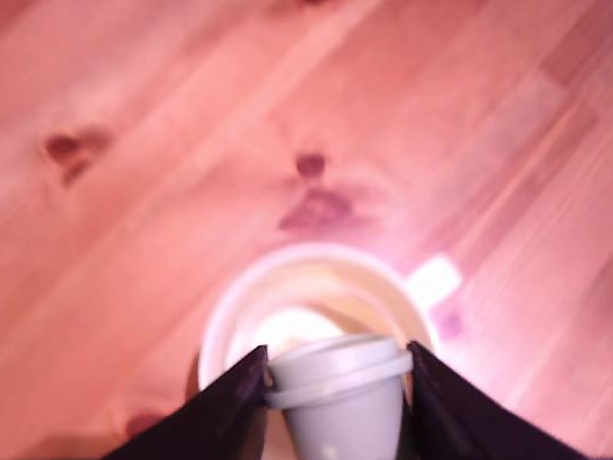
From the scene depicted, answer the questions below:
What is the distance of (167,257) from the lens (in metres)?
0.253

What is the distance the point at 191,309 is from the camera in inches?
9.69

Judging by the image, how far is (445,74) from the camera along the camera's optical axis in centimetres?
28.9

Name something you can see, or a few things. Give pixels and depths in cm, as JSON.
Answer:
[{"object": "pale capsule", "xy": [349, 415], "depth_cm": 10.3}]

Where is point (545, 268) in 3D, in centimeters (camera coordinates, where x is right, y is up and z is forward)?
(11.8, -1.9, 26.0)

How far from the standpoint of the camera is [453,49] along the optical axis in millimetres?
293

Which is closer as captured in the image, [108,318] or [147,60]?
[108,318]

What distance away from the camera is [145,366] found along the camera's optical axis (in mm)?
238

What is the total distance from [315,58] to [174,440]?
23.9 centimetres

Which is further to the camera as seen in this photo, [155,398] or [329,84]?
[329,84]

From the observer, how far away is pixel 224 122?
274mm

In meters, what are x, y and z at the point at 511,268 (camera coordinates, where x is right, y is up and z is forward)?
(0.101, -0.019, 0.260)

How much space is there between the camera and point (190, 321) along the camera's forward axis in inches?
9.63

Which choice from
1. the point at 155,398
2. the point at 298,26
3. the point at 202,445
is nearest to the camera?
the point at 202,445

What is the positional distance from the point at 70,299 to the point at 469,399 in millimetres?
203

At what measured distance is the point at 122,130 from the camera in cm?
27.0

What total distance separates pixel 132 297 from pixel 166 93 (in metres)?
0.107

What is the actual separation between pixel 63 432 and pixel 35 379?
27mm
